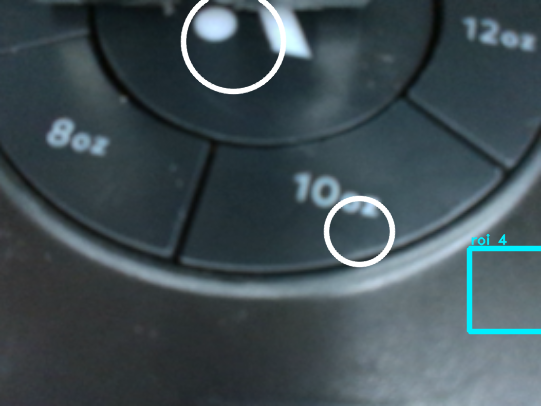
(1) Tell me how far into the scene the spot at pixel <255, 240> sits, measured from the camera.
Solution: Depth: 5.3 cm.
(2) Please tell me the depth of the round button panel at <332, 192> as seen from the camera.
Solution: Estimated at 5.5 cm.
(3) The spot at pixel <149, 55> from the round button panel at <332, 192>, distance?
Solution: approx 2.5 cm
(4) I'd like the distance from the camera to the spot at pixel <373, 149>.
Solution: 5.7 cm, roughly.
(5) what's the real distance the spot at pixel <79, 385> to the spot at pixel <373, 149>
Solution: About 3.5 cm apart.
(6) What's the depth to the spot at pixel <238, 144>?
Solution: Approximately 5.7 cm.
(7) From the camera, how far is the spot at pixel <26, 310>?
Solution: The depth is 5.1 cm.
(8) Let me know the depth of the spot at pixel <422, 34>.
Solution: 6.3 cm from the camera.
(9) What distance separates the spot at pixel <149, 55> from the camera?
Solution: Around 6.2 cm.
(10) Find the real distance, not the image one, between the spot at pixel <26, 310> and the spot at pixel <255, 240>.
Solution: That's roughly 2.1 cm.
